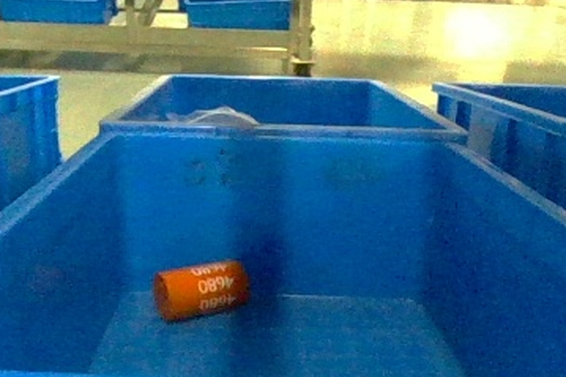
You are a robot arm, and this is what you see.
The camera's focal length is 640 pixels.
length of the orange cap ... 3.4 inches
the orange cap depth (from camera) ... 22.3 inches
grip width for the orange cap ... 1.8 inches
